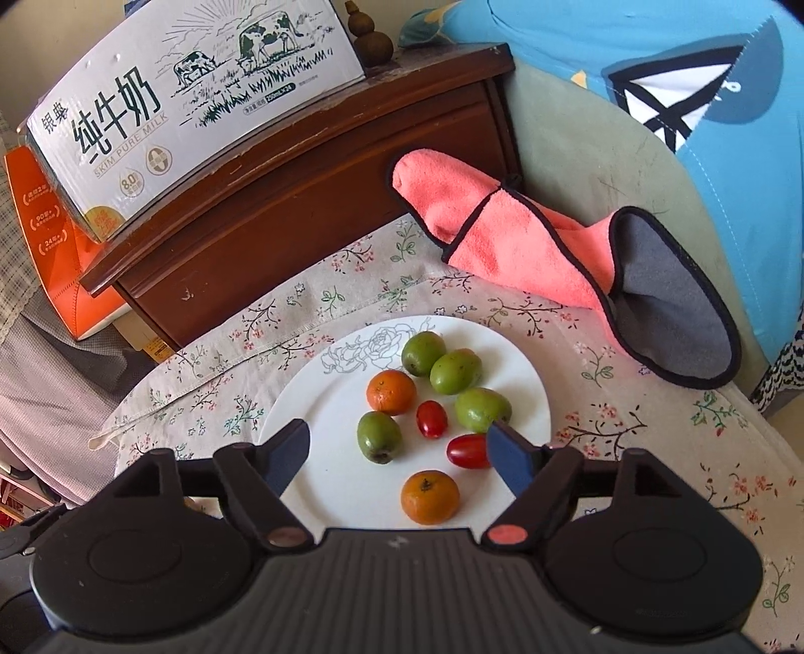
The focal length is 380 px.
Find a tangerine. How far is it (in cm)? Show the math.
Position in the image: (392, 391)
Edge pixels: (368, 384), (415, 399)
Size in the image = sqrt((415 - 368)^2 + (399 - 384)^2) = 49 px
Actual size: about 3.3 cm
Depth = focal length * actual size / size in the image = 380 * 3.3 / 49 = 25.6 cm
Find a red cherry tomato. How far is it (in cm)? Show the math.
Position in the image: (431, 416)
Edge pixels: (431, 400), (431, 438)
Size in the image = 438 - 400 = 38 px
Actual size: about 2.4 cm
Depth = focal length * actual size / size in the image = 380 * 2.4 / 38 = 24.0 cm
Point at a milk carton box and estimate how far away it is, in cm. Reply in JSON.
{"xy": [185, 78], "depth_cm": 25.6}
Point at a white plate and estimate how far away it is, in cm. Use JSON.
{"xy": [339, 489], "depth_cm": 23.1}
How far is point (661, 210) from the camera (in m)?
0.199
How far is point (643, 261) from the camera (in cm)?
22.7
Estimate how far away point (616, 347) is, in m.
0.228
